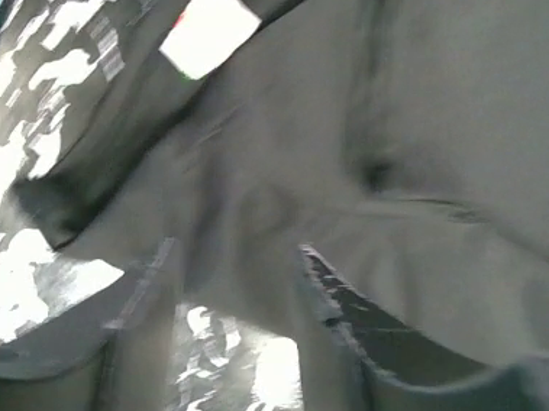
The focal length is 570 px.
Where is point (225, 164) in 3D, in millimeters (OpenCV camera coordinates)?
(-23, -19, 258)

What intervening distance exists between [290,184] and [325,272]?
0.153 m

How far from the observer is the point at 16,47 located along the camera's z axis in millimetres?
214

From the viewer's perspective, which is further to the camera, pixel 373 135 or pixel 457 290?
pixel 457 290

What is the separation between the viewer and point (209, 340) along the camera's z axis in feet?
0.926

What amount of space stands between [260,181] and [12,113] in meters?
0.112

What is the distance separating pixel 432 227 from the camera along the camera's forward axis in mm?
309

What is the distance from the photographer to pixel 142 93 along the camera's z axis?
237 millimetres

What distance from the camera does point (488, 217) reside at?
32.3cm

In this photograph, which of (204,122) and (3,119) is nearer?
(3,119)

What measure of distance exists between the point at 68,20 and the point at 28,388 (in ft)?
0.666

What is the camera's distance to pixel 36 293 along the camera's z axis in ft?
0.802

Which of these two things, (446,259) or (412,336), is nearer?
(412,336)

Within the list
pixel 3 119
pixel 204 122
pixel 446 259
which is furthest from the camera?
pixel 446 259

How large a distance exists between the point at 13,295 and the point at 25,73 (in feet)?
0.317

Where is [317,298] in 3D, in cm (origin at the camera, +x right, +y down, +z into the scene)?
(0.8, 1.8, 10.8)

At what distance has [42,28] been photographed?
0.707 feet

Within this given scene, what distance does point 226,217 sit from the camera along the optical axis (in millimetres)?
264

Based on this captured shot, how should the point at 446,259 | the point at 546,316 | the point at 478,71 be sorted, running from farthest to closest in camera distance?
the point at 546,316 > the point at 446,259 > the point at 478,71

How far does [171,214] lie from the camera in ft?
0.838

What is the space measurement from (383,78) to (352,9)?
37 millimetres

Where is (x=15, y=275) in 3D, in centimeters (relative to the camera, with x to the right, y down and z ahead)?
(-11.2, 3.0, 23.9)

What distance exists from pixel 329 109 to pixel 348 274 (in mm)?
88
